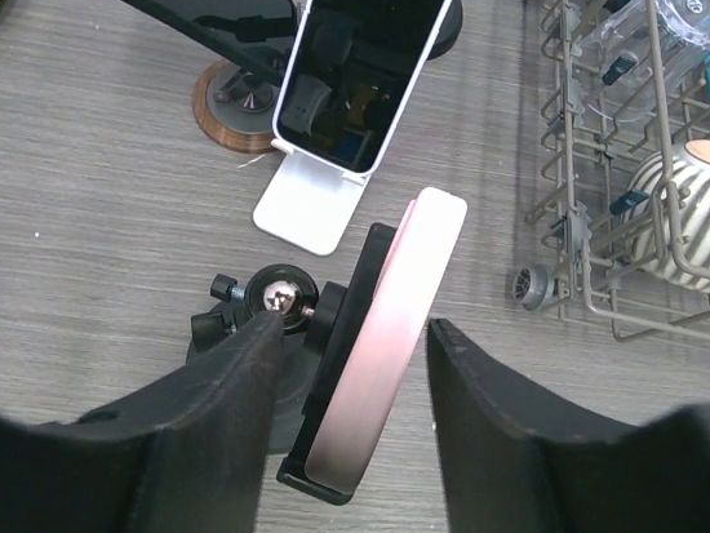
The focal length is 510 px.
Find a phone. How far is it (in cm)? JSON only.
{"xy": [369, 21], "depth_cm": 28.5}
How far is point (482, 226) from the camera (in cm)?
40.7
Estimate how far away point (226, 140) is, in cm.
38.6
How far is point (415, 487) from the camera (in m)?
0.331
